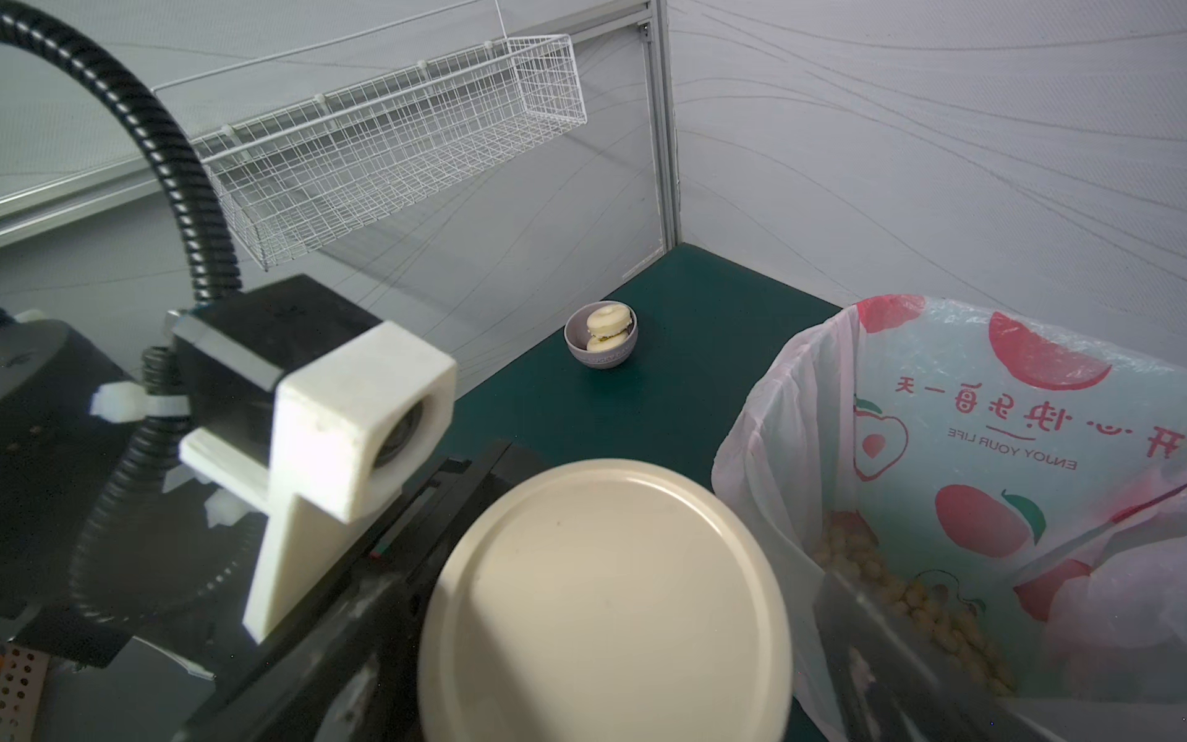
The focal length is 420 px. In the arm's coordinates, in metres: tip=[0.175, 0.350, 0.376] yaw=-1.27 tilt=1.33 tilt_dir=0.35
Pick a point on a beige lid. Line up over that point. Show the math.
Beige lid: pixel (604, 603)
Where the gripper would land: (610, 598)
Error right in the image ≈ -0.001 m
Error up in the image ≈ -0.003 m
Image right, in the arm's axes = (cos(yaw), sin(yaw)) = (cos(-1.27), sin(-1.27)) = (0.296, -0.955)
Image up, in the arm's axes = (-sin(yaw), cos(yaw)) = (0.955, 0.296)
Move = error right · image right + error up · image up = -0.001 · (0.296, -0.955) + (-0.003) · (0.955, 0.296) = (-0.003, 0.000) m
Goal = tip + move = (0.175, 0.350) + (-0.003, 0.000) = (0.172, 0.350) m
Distance to move = √((-0.003)² + 0.000²) = 0.003 m
Lined up to begin with (within 0.02 m)? 0.003 < 0.02, so yes
